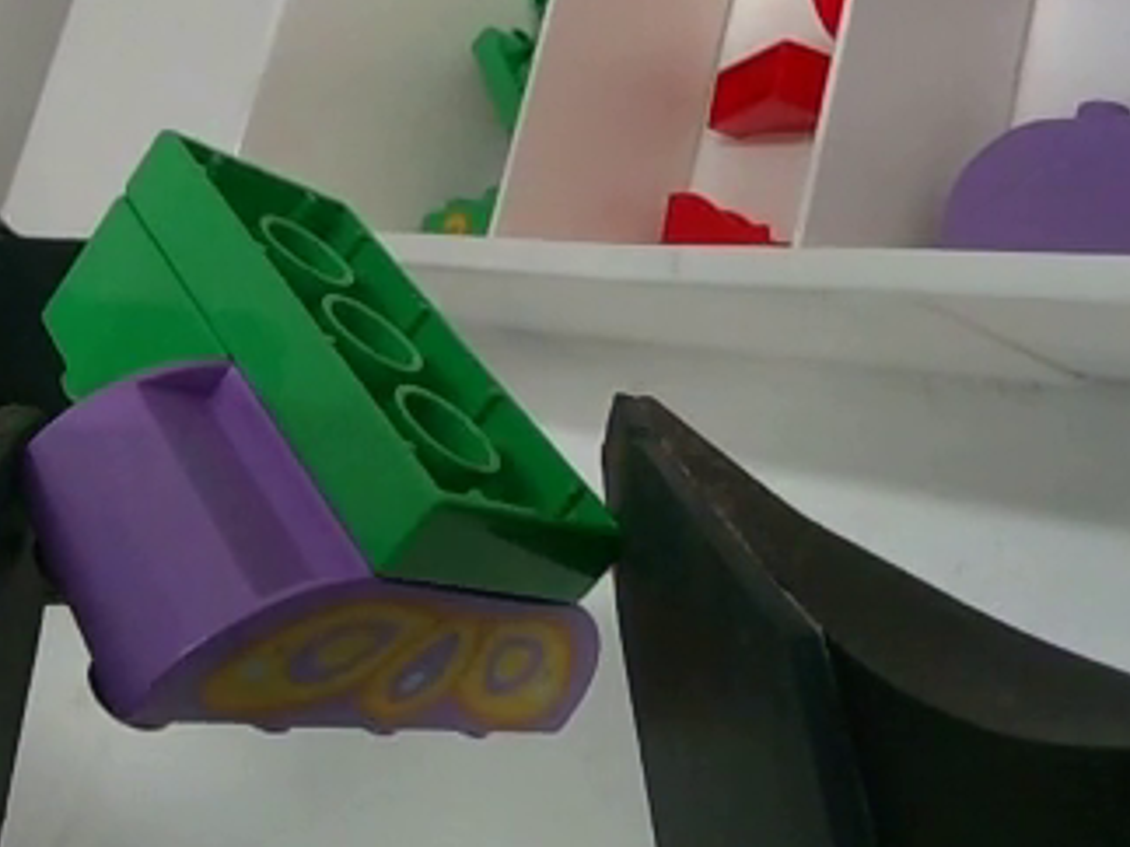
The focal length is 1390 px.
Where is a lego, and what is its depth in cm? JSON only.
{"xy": [432, 467], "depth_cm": 13.0}
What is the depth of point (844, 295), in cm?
21.4
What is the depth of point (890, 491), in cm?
29.7
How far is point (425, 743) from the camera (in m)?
0.382
